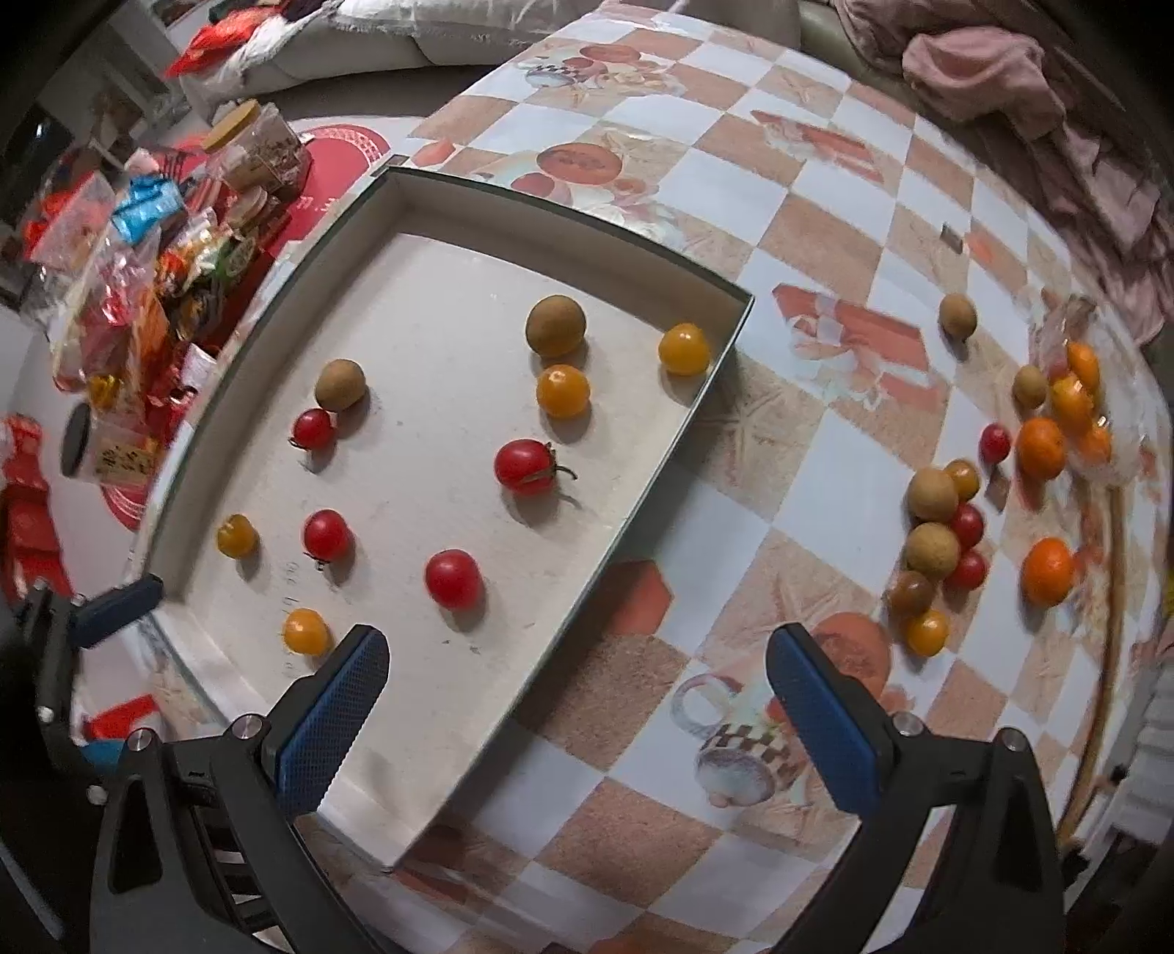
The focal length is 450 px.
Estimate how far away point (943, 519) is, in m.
0.151
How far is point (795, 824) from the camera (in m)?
0.152
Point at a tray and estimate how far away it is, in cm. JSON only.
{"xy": [422, 282], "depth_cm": 20.3}
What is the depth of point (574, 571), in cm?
17.7
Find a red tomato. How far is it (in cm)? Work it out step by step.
Pixel: (450, 574)
Endpoints: (448, 549), (458, 609)
Apparent size = √((458 − 448)² + (609 − 549)²) = 61 px
Physical size ≈ 2.3 cm
Depth = focal length × physical size / apparent size = 450 × 2.3 / 61 = 17.0 cm
